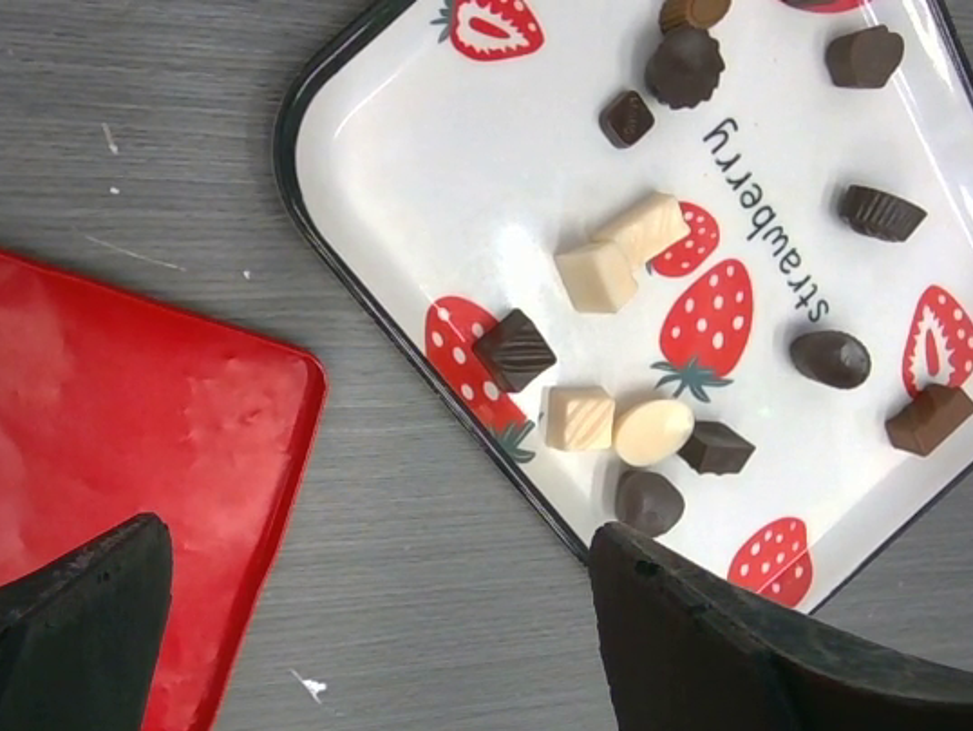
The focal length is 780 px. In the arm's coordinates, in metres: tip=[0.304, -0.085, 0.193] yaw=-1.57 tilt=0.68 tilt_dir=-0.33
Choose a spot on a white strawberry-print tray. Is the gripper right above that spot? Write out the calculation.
White strawberry-print tray: at (451, 167)
Spot straight below the gripper: (275, 384)
Error right in the image ≈ 0.071 m
Error up in the image ≈ 0.085 m
Image right, in the arm's axes = (cos(yaw), sin(yaw)) = (cos(-1.57), sin(-1.57)) = (0.001, -1.000)
Image up, in the arm's axes = (-sin(yaw), cos(yaw)) = (1.000, 0.001)
Move = error right × image right + error up × image up = 0.071 × (0.001, -1.000) + 0.085 × (1.000, 0.001) = (0.085, -0.071) m
Goal = tip + move = (0.304, -0.085) + (0.085, -0.071) = (0.389, -0.156) m
Length of the move = √(0.085² + (-0.071)²) = 0.111 m
Lined up (within 0.02 m)? 0.111 ≥ 0.02, so no
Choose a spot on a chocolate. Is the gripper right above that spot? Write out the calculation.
Chocolate: at (516, 353)
Spot straight below the gripper: (275, 384)
Error right in the image ≈ 0.097 m
Error up in the image ≈ 0.012 m
Image right, in the arm's axes = (cos(yaw), sin(yaw)) = (cos(-1.57), sin(-1.57)) = (0.001, -1.000)
Image up, in the arm's axes = (-sin(yaw), cos(yaw)) = (1.000, 0.001)
Move = error right × image right + error up × image up = 0.097 × (0.001, -1.000) + 0.012 × (1.000, 0.001) = (0.012, -0.097) m
Goal = tip + move = (0.304, -0.085) + (0.012, -0.097) = (0.316, -0.182) m
Length of the move = √(0.012² + (-0.097)²) = 0.098 m
Lined up (within 0.02 m)? 0.098 ≥ 0.02, so no
